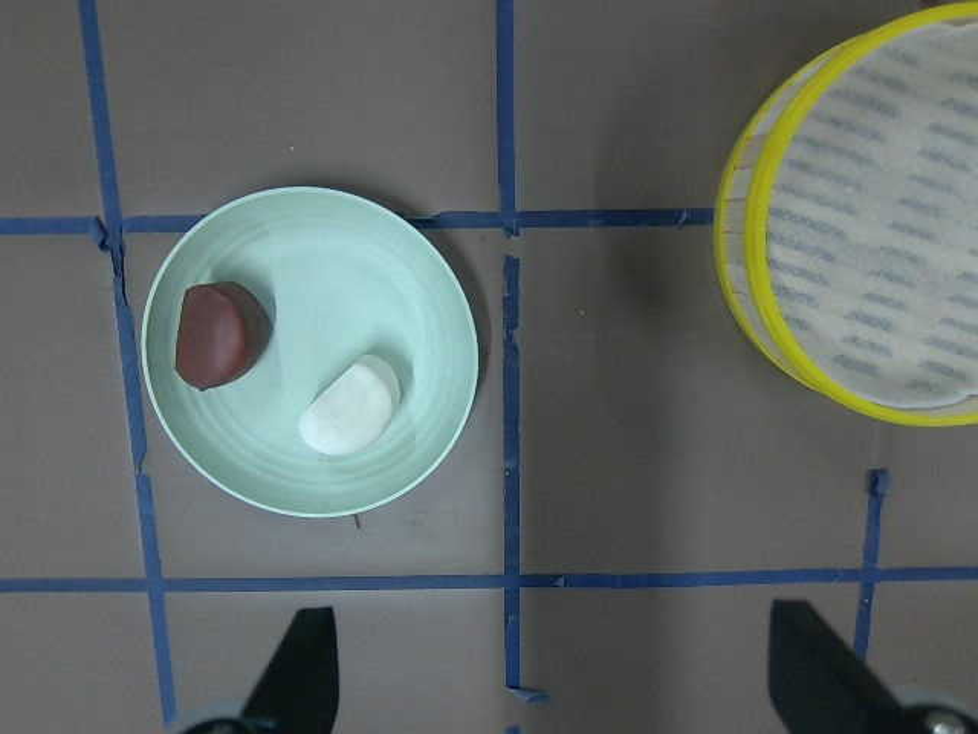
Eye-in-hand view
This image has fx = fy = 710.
- how do i move the hand so it points straight at the white bun seen at <353, 404>, left/right and up/down
Report lengths in centimetres.
- left 9.5 centimetres and up 0.9 centimetres
- Forward gap along the approach axis between gripper tips and the plate seen at <353, 260> in centimetres?
- about 28.2 centimetres
- Still short of the brown bun seen at <219, 335> after the jaws advance 20 centimetres straight ahead? (yes/no)
- yes
- How far must you still advance to be level with the white bun seen at <353, 404> in centimetres?
- about 25.1 centimetres
